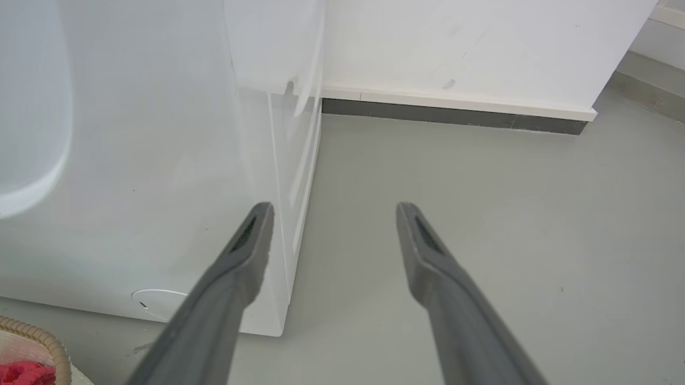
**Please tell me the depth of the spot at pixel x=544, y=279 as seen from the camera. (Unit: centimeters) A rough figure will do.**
Approx. 52 cm

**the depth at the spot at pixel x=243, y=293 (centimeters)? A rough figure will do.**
Approx. 8 cm

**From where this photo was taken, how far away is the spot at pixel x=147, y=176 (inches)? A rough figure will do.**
Approx. 8 in

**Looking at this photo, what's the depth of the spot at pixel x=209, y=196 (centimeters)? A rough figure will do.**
Approx. 21 cm

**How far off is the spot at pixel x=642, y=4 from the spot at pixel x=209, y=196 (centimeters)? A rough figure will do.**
Approx. 88 cm

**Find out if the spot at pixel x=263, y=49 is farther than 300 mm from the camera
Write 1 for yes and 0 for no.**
0

